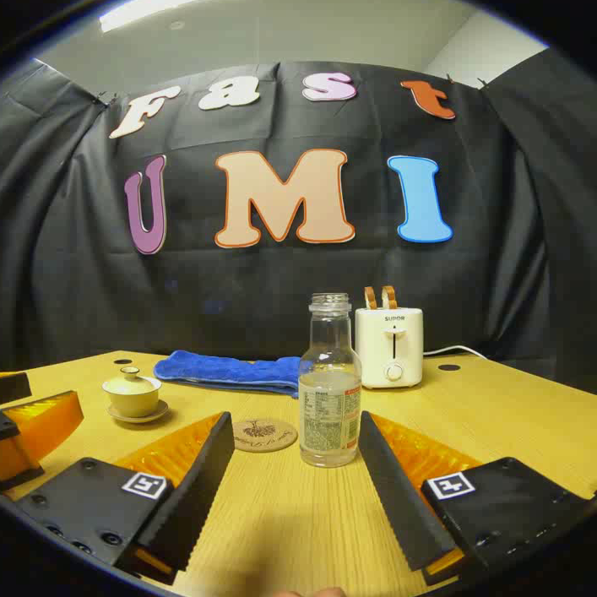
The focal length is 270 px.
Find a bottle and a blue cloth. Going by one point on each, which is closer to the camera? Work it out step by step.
Bottle: at (331, 360), depth ≈ 25.6 cm
Blue cloth: at (219, 372), depth ≈ 54.1 cm
Comparison: 25.6 < 54.1
Closer to the camera: bottle
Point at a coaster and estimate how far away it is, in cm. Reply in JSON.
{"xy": [260, 434], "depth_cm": 33.4}
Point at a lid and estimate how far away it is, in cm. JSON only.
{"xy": [125, 385], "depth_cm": 33.4}
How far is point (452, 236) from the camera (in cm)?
72.3
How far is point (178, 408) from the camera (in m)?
0.41
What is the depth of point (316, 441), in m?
0.25
